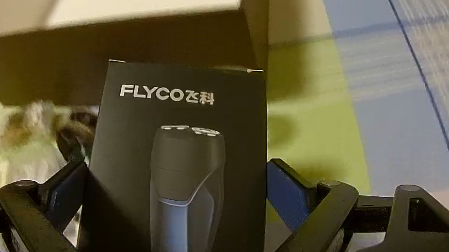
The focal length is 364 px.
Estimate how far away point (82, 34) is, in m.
0.296
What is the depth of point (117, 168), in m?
0.125
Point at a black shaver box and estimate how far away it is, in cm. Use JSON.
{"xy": [177, 159], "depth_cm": 11.8}
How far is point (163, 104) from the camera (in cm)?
13.3
